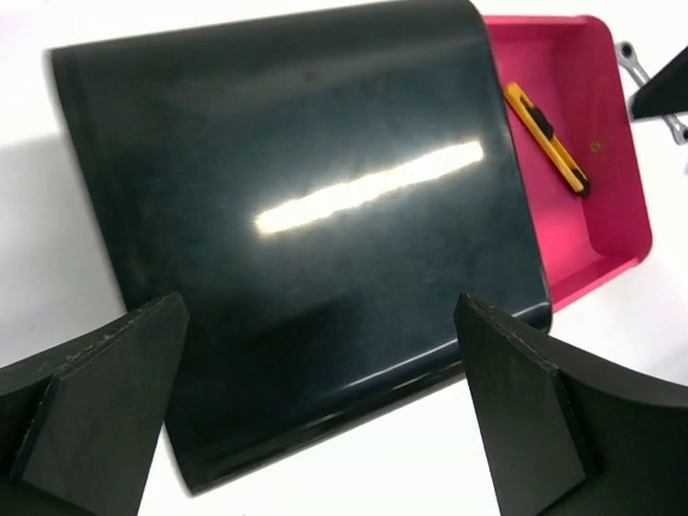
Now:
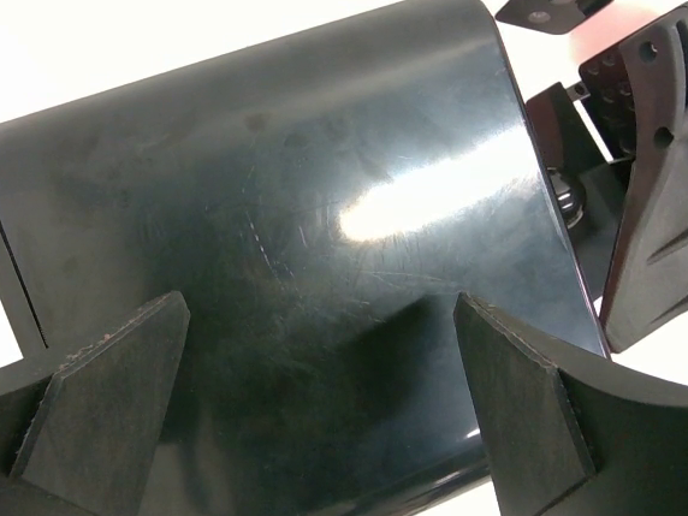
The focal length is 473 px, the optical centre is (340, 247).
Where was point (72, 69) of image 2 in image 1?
[63, 16]
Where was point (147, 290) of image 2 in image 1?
[214, 201]
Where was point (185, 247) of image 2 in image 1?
[248, 169]
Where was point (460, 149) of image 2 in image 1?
[456, 118]
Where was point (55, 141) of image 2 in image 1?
[142, 67]
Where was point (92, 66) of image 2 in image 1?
[83, 17]
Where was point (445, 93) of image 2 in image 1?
[449, 74]
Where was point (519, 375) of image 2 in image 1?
on the gripper
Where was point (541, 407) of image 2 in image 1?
on the gripper
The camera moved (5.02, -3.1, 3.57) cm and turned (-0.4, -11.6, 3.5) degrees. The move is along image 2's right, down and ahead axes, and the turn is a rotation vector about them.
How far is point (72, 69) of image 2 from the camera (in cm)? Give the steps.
In image 1: (63, 16)
Lens distortion: small
Without the rotation = (63, 16) rotated by (0.4, 11.6, -3.5) degrees = (167, 46)
Parallax in x = 167 − 72 = 95 px
Pixels from centre = 167 − 340 = -173 px
Depth = (focal length × move right − pixels from centre × move ahead) ÷ parallax = (473 × 5.02 − (-173) × 3.57) ÷ 95 = (2374.46 − (-617.61)) ÷ 95 = 2992.07 ÷ 95 = 31.5 cm
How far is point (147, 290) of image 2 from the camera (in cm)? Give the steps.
In image 1: (214, 201)
Lens distortion: small
Without the rotation = (214, 201) rotated by (0.4, 11.6, -3.5) degrees = (310, 204)
Parallax in x = 310 − 147 = 163 px
Pixels from centre = 310 − 340 = -30 px
Depth = (focal length × move right − pixels from centre × move ahead) ÷ parallax = (473 × 5.02 − (-30) × 3.57) ÷ 163 = (2374.46 − (-107.1)) ÷ 163 = 2481.56 ÷ 163 = 15.2 cm
